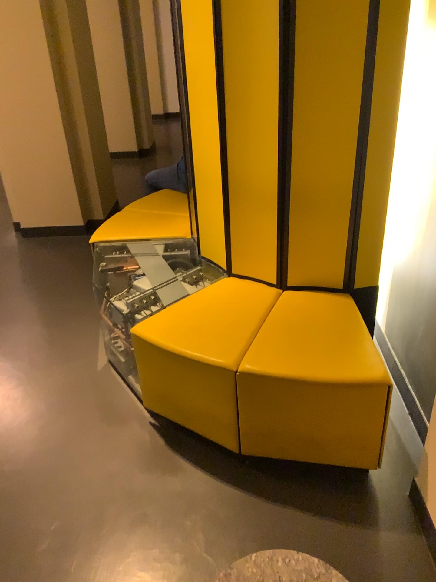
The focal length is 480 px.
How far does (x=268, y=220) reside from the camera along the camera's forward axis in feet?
6.77

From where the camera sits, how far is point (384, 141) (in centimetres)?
186

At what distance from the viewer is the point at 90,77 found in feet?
12.4

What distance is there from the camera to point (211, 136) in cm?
214

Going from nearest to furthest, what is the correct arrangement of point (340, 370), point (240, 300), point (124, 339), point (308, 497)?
point (340, 370) → point (308, 497) → point (240, 300) → point (124, 339)

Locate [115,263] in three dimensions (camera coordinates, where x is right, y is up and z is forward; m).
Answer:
(-0.55, 0.11, 2.64)

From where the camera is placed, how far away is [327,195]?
193cm

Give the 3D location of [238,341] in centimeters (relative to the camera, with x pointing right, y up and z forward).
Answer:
(8, -21, 181)

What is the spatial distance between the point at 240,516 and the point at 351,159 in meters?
1.37

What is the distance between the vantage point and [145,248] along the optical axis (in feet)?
8.82

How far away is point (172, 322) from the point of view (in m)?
1.94

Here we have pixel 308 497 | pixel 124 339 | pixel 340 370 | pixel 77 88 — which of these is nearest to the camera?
pixel 340 370

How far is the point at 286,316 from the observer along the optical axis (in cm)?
194

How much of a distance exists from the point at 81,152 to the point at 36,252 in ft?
2.94

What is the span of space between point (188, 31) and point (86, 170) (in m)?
2.28

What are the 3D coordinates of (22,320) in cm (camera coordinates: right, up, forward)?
(-120, -22, 298)

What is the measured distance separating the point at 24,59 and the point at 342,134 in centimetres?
274

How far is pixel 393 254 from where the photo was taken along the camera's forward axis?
2.28 m

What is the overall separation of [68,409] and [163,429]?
0.49m

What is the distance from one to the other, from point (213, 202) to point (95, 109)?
2169 millimetres

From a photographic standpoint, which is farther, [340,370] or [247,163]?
[247,163]

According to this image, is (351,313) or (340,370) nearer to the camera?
(340,370)

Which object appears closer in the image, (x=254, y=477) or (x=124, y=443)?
(x=254, y=477)
